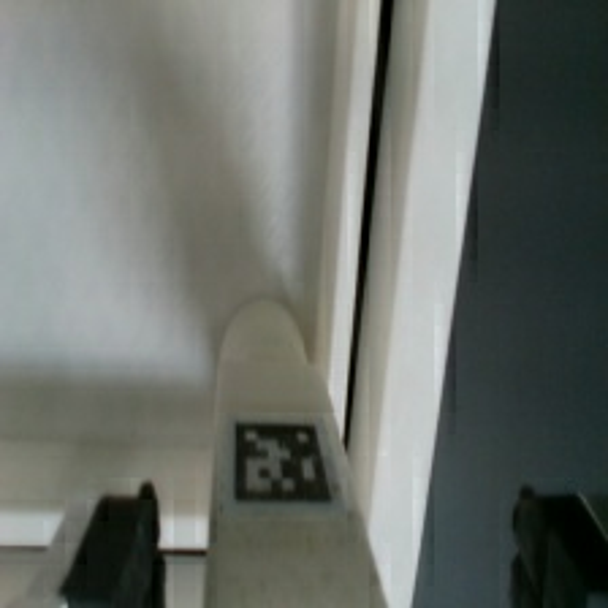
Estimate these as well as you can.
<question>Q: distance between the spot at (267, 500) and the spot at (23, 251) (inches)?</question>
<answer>3.9 in</answer>
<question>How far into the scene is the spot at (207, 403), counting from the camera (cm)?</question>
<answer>15.0 cm</answer>
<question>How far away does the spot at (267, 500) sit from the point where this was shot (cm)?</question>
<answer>8.2 cm</answer>
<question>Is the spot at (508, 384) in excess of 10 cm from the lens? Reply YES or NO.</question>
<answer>YES</answer>
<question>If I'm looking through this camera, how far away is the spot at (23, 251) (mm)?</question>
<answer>131 mm</answer>
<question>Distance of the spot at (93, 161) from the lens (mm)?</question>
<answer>130 mm</answer>
